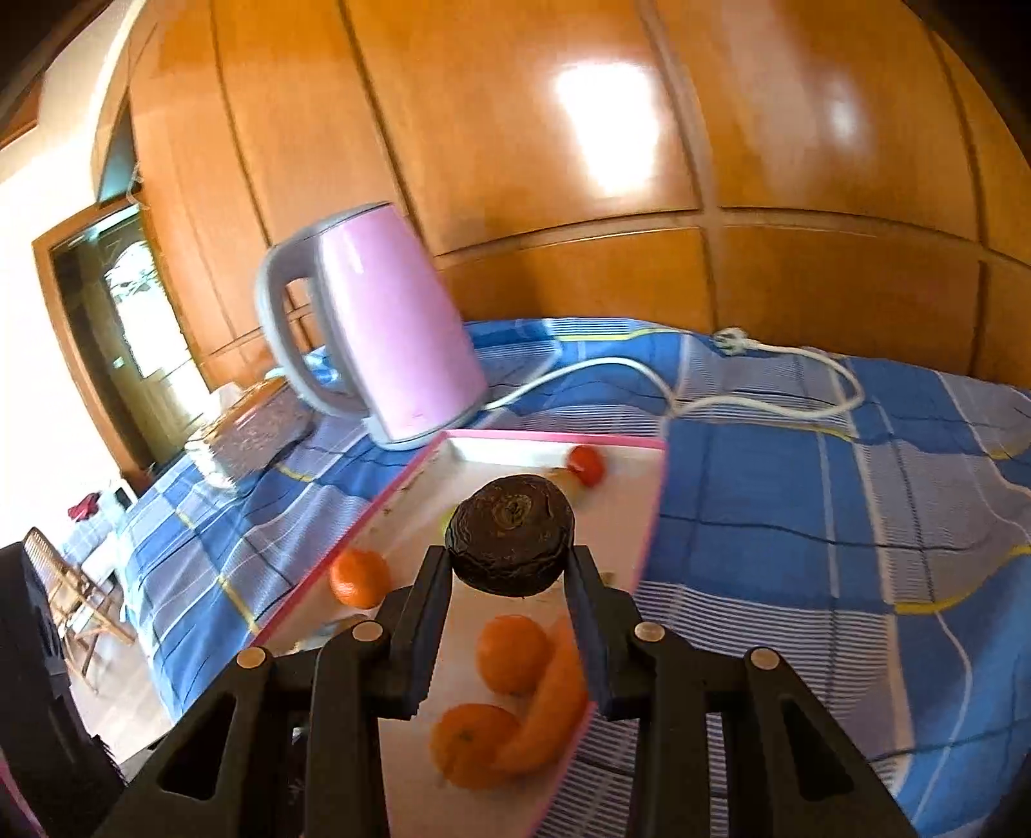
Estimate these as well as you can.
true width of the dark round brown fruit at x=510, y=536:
1.5 inches
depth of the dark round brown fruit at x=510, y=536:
4.6 inches
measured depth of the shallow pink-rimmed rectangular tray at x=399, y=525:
11.1 inches
